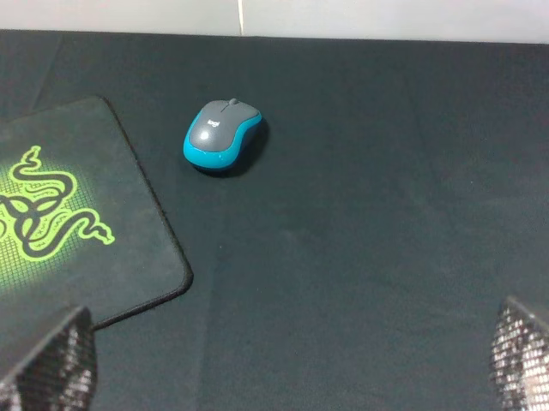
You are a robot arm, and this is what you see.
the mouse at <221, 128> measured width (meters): 0.055
